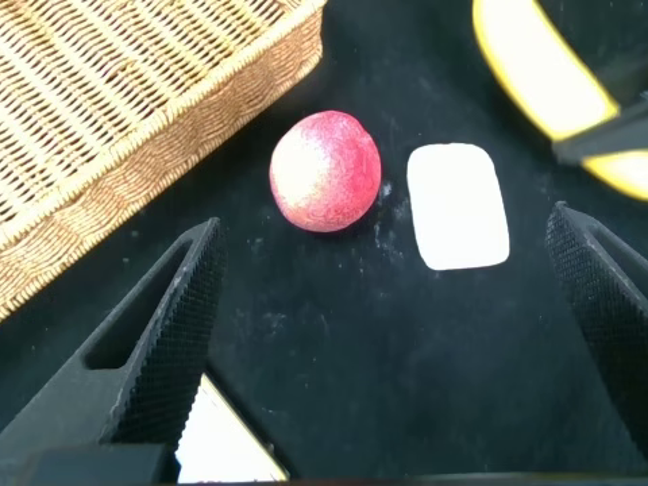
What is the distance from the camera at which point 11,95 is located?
296 mm

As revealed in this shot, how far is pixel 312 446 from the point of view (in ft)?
0.87

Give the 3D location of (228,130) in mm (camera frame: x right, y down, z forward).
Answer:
(-64, -77, 300)

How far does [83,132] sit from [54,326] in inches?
4.90

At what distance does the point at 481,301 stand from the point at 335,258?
0.10 meters

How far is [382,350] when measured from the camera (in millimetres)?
281

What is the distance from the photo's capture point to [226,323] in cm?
27.9

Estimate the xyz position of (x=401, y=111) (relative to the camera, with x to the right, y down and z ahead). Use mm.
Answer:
(59, -98, 323)

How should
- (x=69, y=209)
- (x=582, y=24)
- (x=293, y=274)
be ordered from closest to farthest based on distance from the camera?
(x=69, y=209) < (x=293, y=274) < (x=582, y=24)

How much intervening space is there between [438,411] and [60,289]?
248mm

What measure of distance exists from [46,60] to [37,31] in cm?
2.3

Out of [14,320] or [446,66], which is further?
[446,66]

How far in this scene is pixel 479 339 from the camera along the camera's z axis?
0.29m

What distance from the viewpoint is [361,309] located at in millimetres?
286

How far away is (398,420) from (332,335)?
67 mm

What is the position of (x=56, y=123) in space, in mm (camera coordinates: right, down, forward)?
(-175, -78, 294)

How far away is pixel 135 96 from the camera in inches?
11.92

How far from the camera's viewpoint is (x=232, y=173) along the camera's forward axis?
0.993ft

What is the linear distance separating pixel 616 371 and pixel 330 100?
27.4cm

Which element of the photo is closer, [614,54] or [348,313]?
[348,313]

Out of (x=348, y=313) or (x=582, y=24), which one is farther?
(x=582, y=24)

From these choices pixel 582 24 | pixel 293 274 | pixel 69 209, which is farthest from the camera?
pixel 582 24

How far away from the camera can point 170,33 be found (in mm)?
315
